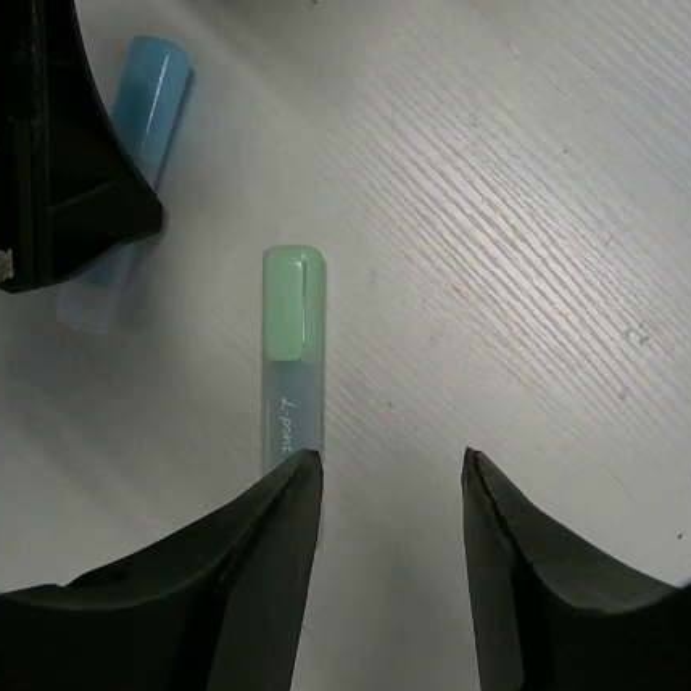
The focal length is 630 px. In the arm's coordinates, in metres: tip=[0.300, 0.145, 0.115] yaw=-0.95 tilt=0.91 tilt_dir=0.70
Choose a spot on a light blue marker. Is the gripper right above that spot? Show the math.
Light blue marker: pixel (157, 73)
Where the gripper would land: (424, 442)
Error right in the image ≈ -0.105 m
Error up in the image ≈ 0.143 m
Image right, in the arm's axes = (cos(yaw), sin(yaw)) = (cos(-0.95), sin(-0.95)) = (0.582, -0.813)
Image up, in the arm's axes = (-sin(yaw), cos(yaw)) = (0.813, 0.582)
Move = error right · image right + error up · image up = -0.105 · (0.582, -0.813) + 0.143 · (0.813, 0.582) = (0.055, 0.169) m
Goal = tip + move = (0.300, 0.145) + (0.055, 0.169) = (0.355, 0.314) m
Length of the move = √(0.055² + 0.169²) = 0.178 m
Lined up (within 0.02 m)? 0.178 ≥ 0.02, so no
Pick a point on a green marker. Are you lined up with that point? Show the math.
Green marker: pixel (293, 269)
Where the gripper would land: (424, 442)
Error right in the image ≈ -0.049 m
Error up in the image ≈ 0.065 m
Image right, in the arm's axes = (cos(yaw), sin(yaw)) = (cos(-0.95), sin(-0.95)) = (0.582, -0.813)
Image up, in the arm's axes = (-sin(yaw), cos(yaw)) = (0.813, 0.582)
Move = error right · image right + error up · image up = -0.049 · (0.582, -0.813) + 0.065 · (0.813, 0.582) = (0.024, 0.078) m
Goal = tip + move = (0.300, 0.145) + (0.024, 0.078) = (0.324, 0.223) m
Length of the move = √(0.024² + 0.078²) = 0.082 m
Lined up (within 0.02 m)? 0.082 ≥ 0.02, so no
